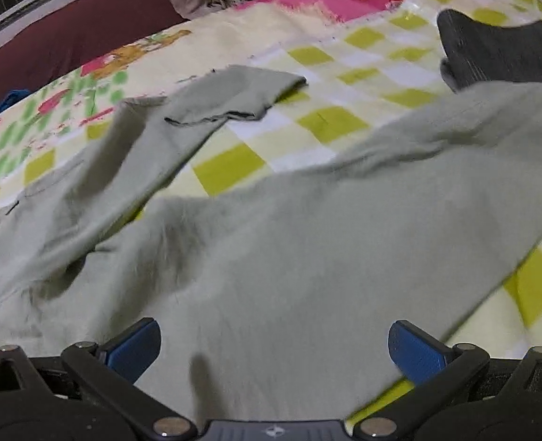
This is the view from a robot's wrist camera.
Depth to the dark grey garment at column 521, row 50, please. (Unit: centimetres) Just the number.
30.8
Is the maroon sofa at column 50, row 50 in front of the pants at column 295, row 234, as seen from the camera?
no
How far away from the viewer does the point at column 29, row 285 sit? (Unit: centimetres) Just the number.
23.1
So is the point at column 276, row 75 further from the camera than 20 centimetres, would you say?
yes
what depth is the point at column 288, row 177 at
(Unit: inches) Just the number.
10.1
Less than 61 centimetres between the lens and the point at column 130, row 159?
yes
